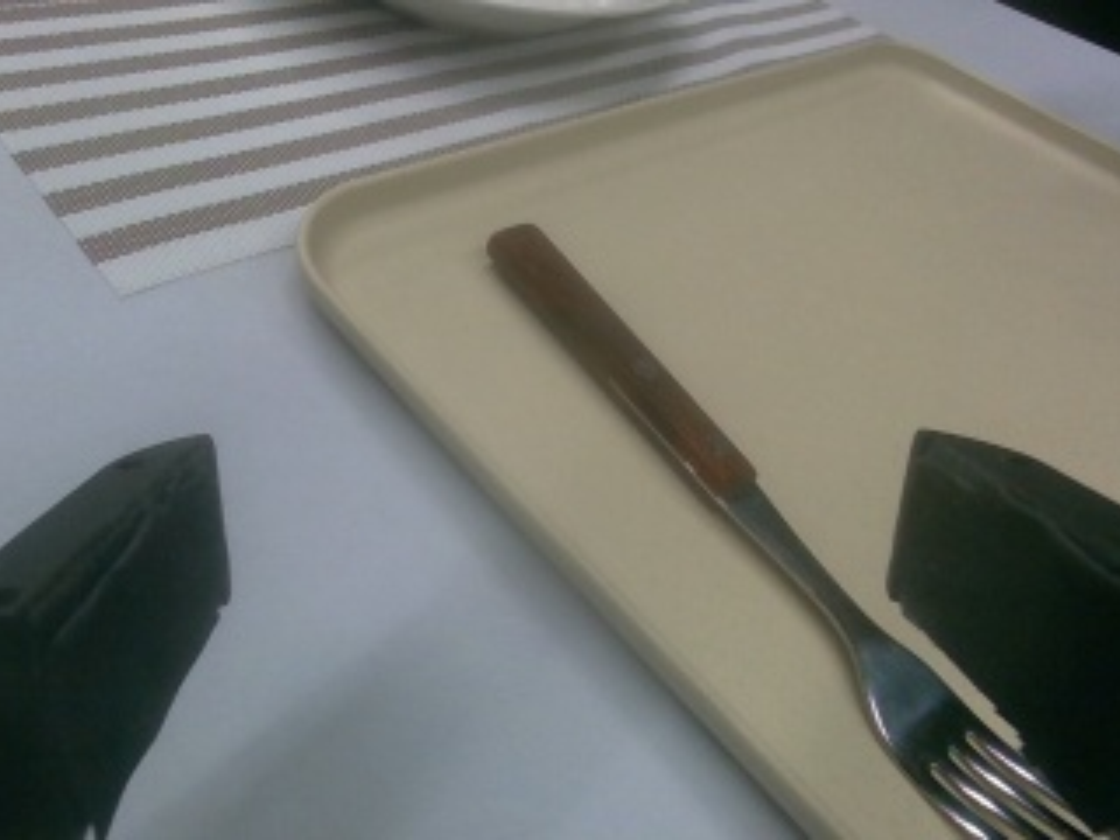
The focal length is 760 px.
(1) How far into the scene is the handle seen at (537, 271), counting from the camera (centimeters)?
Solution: About 21.1 centimeters.
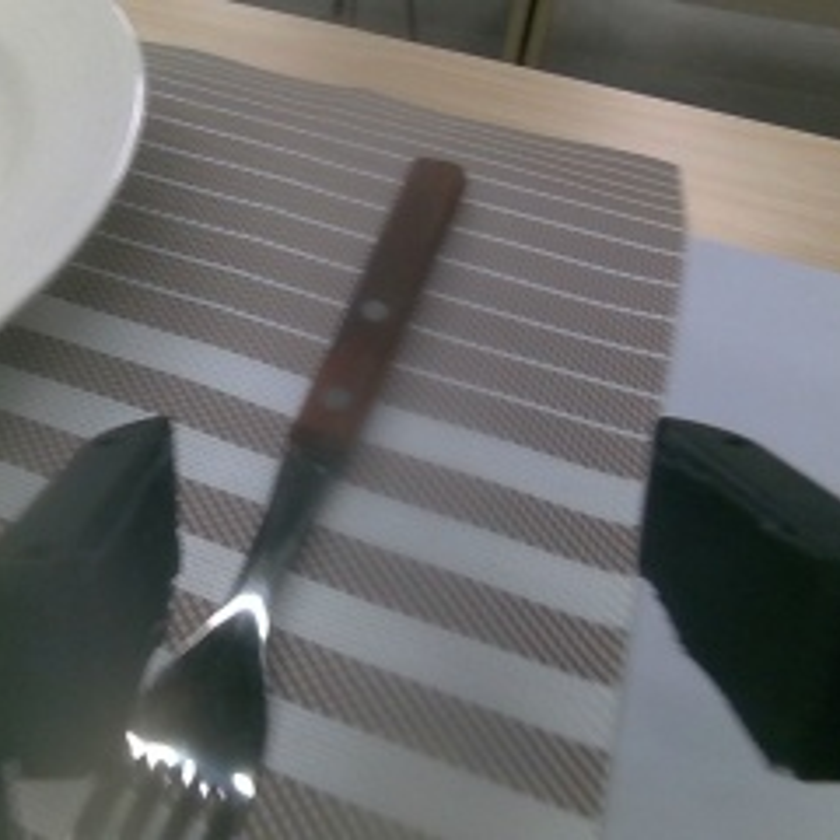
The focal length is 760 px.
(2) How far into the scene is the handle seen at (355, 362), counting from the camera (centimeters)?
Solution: About 16.8 centimeters.
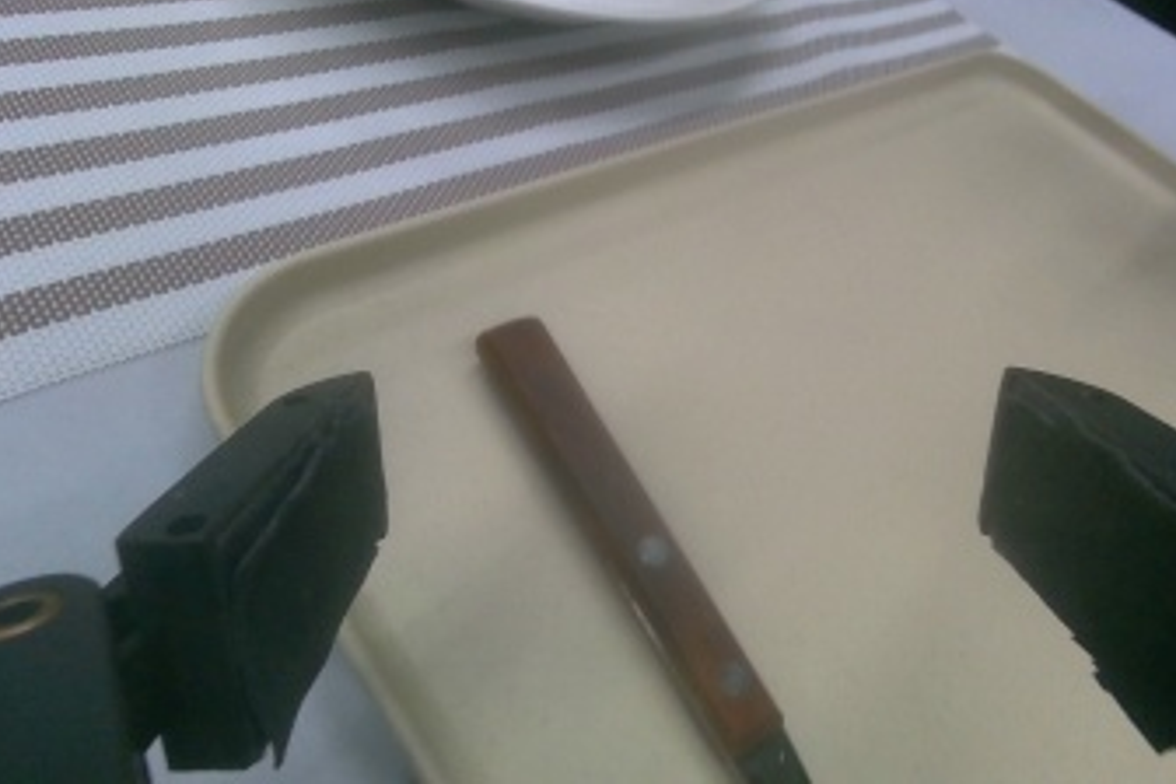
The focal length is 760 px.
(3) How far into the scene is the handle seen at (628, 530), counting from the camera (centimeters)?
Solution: About 15.1 centimeters.
